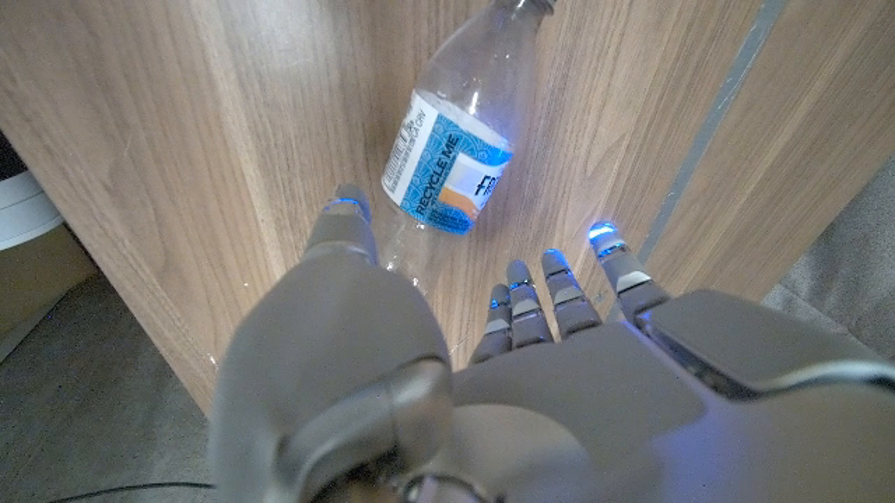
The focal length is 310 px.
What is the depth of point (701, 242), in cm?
34.5
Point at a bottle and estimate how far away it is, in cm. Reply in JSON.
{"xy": [464, 125], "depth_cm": 15.3}
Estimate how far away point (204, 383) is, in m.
0.301
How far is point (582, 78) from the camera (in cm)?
21.5
